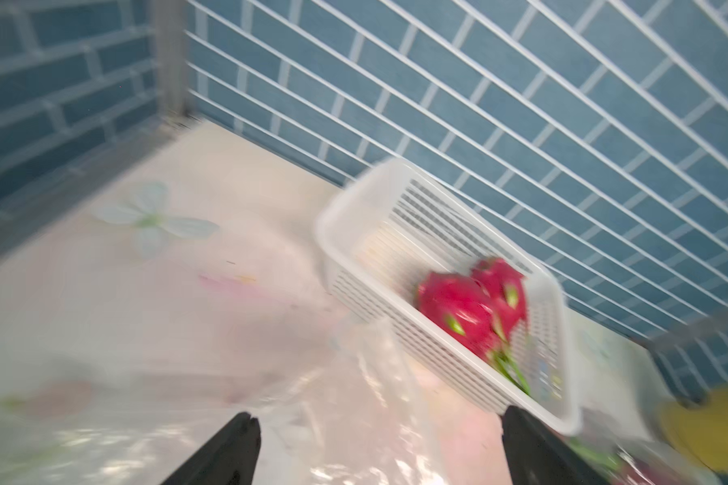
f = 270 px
> From the camera's perspective, if the gripper moves sideways to knock the red dragon fruit at (495, 275) aside, is the gripper side farthest from the red dragon fruit at (495, 275) its right or left?
left
> Someone sharing the camera's viewpoint is told to glance toward the red dragon fruit at (495, 275). With 12 o'clock straight ahead, should they glance nearer 3 o'clock or 9 o'clock?
3 o'clock
